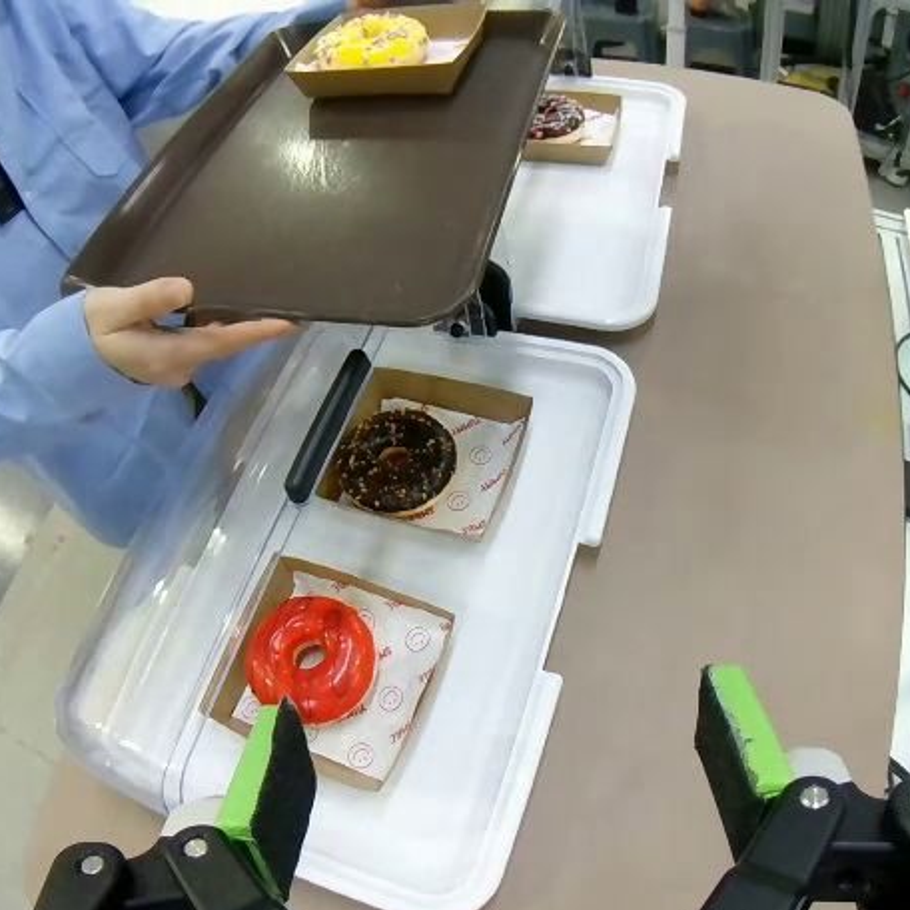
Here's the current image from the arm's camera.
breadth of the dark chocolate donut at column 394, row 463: 93 mm
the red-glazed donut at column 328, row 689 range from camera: 460 mm
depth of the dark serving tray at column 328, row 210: 461 mm
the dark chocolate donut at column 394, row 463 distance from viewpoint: 555 mm
